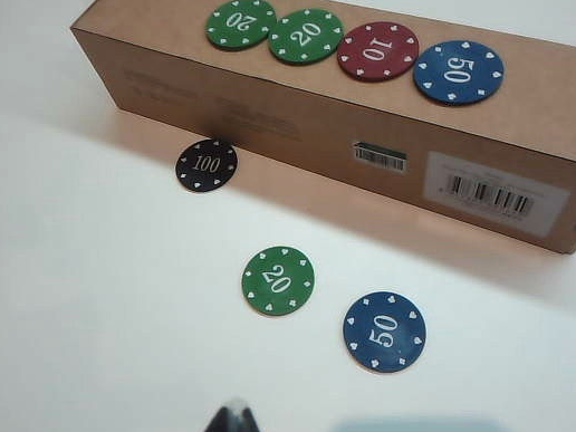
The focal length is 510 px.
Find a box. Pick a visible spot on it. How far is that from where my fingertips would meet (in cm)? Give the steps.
Where the fingertips would meet: pixel (234, 409), depth ≈ 9.6 cm
Box: pixel (545, 145), depth ≈ 20.3 cm
Forward = object depth - fingertip depth = 20.3 - 9.6 = 10.7 cm
Right of the fingertips ≈ 11.4 cm
Down from the fingertips ≈ -6.3 cm
Distance = √(forward² + right² + down²) = √(10.7² + 11.4² + (-6.3)²) = 16.9 cm
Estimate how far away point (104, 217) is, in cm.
30.5
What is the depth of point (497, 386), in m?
0.222
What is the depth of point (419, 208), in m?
0.273
